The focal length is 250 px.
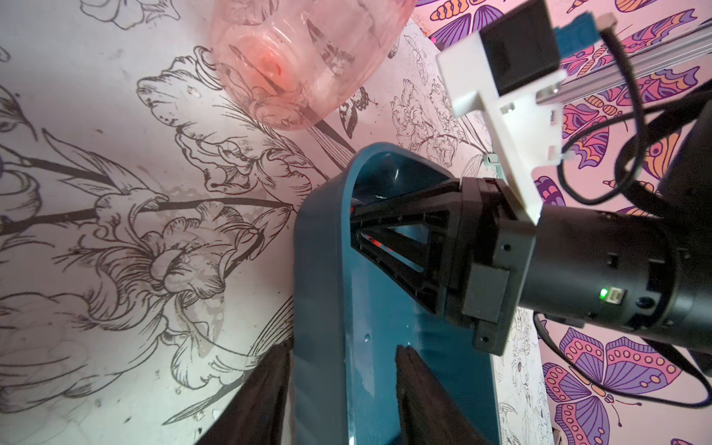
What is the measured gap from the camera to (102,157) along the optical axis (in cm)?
11.0

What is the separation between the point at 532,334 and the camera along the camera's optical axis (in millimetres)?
554

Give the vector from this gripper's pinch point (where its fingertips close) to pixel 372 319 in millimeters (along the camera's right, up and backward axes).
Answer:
(22, -24, -100)

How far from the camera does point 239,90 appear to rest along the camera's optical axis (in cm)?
15.7

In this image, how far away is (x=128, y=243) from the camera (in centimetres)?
11.2

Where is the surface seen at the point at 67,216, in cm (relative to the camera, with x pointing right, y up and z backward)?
(-11.2, 0.1, -10.0)

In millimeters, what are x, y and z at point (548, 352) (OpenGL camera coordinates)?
(492, -301, -597)

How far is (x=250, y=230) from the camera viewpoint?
0.151 meters

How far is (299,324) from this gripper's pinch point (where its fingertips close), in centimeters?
5.2

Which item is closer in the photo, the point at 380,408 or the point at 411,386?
the point at 411,386

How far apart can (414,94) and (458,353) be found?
0.924 ft

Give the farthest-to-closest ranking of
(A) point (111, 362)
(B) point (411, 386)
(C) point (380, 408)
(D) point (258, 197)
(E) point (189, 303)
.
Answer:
(C) point (380, 408) > (D) point (258, 197) > (E) point (189, 303) > (A) point (111, 362) > (B) point (411, 386)

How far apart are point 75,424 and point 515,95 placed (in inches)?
8.50

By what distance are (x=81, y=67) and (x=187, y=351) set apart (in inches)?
5.11

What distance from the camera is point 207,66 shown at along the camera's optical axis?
147mm

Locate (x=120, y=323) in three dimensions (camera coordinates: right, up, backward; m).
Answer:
(-0.096, -0.042, -0.106)

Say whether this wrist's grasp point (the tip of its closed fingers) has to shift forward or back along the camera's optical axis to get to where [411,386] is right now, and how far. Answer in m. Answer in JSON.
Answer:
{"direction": "back", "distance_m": 0.019}

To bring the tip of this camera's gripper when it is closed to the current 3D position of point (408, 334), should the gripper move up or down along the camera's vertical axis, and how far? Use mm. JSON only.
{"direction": "down", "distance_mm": 45}

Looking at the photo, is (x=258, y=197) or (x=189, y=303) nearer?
(x=189, y=303)

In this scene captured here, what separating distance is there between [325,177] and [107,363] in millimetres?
152

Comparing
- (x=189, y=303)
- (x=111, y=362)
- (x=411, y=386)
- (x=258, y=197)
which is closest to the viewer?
(x=411, y=386)

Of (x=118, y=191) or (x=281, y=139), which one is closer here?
(x=118, y=191)

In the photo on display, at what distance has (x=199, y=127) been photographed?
139 mm

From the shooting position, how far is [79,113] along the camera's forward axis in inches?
4.20

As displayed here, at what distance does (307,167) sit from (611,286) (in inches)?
6.94

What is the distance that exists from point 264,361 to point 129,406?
0.248 feet

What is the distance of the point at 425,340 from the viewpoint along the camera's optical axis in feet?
0.726
